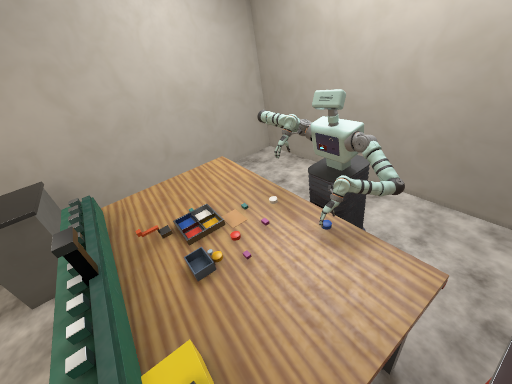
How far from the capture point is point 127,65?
2.757 m

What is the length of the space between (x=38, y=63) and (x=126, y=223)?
2.133 meters

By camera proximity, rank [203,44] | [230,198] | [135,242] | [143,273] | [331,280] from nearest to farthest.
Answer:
[331,280]
[143,273]
[135,242]
[230,198]
[203,44]

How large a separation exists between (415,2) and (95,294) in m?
2.917

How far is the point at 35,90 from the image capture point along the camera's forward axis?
2.389 meters

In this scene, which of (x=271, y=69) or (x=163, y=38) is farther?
(x=271, y=69)

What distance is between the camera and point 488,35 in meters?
1.652

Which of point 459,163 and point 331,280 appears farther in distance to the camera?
point 459,163

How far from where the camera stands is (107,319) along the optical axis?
2.634 ft

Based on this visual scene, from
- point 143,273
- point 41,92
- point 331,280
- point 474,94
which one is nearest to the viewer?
point 331,280

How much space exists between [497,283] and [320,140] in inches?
65.86

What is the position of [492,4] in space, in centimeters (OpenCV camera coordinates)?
(161.6, -128.1, 157.7)

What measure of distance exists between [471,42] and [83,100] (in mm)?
3705

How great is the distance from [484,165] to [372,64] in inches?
54.26

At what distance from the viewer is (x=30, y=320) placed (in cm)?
207.4

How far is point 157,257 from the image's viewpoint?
126.9 cm

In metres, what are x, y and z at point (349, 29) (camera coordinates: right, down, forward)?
(0.968, -1.682, 2.389)

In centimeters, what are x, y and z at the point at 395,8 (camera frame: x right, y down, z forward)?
(121.5, -159.8, 200.9)

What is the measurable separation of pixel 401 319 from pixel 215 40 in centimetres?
368.8

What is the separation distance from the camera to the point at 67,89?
99.50 inches

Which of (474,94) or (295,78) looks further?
(295,78)

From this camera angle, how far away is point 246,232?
1.318m

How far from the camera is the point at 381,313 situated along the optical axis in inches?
33.17
